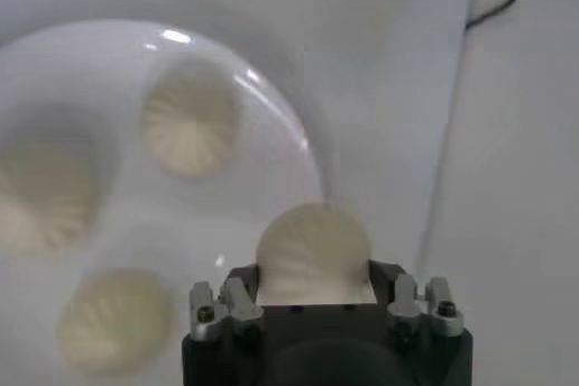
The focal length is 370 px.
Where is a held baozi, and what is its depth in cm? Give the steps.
Location: (313, 249)
Edge pixels: (256, 253), (369, 253)
Span in the image = 369 - 256 = 113 px
True span: about 7.5 cm
Depth = focal length * true span / span in the image = 370 * 7.5 / 113 = 24.6 cm
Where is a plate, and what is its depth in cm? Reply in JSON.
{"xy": [91, 82], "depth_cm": 29.1}
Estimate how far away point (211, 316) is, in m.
0.152
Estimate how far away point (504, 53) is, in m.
0.486
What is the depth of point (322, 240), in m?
0.244
